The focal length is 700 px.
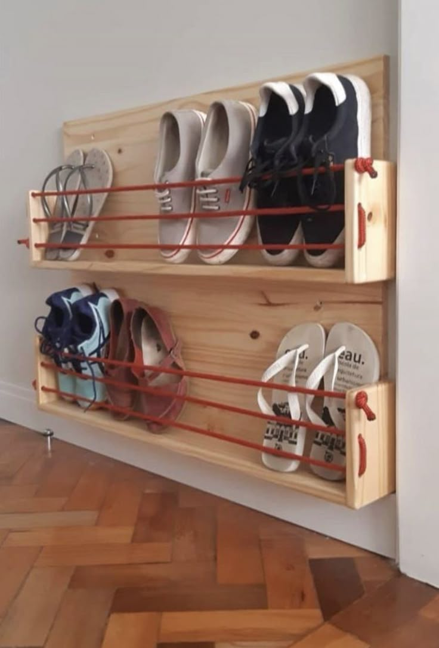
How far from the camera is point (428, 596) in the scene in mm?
1076

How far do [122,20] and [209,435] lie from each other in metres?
0.93

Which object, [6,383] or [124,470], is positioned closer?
[124,470]

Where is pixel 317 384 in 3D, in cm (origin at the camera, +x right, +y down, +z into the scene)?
(16, 10, 115)

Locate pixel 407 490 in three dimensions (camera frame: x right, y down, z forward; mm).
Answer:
(302, 268, 1123)

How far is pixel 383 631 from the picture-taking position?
99cm

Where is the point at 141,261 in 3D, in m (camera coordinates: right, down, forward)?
(-0.17, -0.13, 1.49)

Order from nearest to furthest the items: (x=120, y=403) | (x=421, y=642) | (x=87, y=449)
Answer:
(x=421, y=642), (x=120, y=403), (x=87, y=449)

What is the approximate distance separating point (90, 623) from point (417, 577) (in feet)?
1.70

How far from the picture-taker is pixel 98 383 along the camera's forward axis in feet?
5.08

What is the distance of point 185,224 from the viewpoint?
52.1 inches

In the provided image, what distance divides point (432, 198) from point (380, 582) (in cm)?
61

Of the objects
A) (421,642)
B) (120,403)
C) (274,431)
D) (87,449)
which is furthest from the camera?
(87,449)

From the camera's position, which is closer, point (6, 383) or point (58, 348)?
point (58, 348)

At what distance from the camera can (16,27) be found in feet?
6.01

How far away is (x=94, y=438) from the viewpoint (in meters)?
1.75

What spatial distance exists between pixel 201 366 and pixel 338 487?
16.7 inches

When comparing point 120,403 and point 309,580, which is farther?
point 120,403

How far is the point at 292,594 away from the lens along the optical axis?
1082 millimetres

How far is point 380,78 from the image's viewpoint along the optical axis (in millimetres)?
1104

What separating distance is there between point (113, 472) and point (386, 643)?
2.66ft

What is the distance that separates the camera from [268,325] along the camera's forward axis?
4.33 feet

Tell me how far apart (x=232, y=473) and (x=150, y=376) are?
26 cm
